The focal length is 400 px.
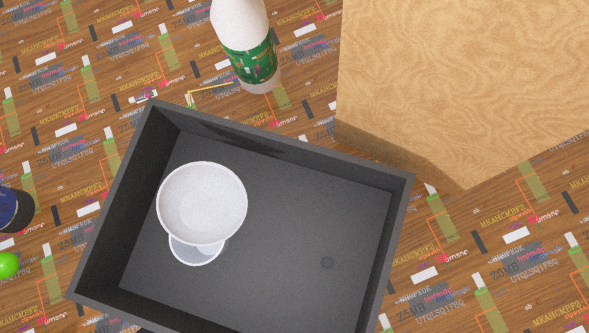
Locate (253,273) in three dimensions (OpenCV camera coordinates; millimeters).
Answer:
(-66, 171, 632)

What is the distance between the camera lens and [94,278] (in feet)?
1.861

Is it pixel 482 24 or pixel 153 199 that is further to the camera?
pixel 153 199

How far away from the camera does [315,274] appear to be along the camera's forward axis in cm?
62.4

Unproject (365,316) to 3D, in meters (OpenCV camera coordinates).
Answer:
(0.095, 0.201, 0.529)

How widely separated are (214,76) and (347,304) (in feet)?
1.485

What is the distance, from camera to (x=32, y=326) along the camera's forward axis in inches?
25.26

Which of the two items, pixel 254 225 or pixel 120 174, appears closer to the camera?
pixel 120 174

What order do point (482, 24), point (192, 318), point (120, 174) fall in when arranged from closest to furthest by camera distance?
point (482, 24), point (120, 174), point (192, 318)

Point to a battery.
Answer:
[141,97]

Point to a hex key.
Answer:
(205, 89)

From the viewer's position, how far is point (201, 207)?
1.891ft

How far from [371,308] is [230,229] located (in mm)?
214

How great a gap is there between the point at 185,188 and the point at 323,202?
8.65 inches

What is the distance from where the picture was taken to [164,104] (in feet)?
1.914

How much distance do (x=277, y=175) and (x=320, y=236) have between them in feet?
0.403

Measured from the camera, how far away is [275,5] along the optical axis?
2.446 feet

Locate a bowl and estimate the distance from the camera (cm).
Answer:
(201, 203), 57.8 cm

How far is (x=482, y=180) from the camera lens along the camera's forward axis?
51.8 centimetres

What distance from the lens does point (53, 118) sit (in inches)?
28.57
